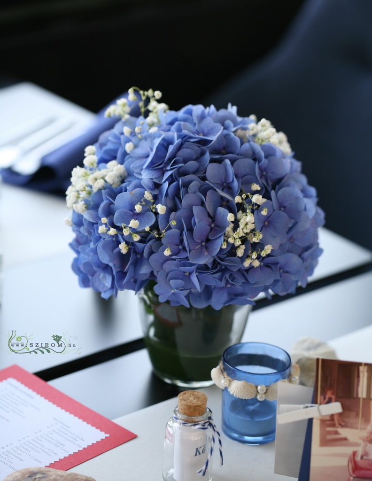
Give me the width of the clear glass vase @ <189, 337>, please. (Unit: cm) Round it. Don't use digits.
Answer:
nine centimetres
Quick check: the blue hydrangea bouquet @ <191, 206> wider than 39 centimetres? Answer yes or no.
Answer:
no
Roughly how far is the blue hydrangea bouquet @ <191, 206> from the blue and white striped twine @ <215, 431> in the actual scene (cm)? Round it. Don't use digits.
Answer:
eighteen centimetres
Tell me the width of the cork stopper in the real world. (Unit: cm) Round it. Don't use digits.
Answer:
two centimetres
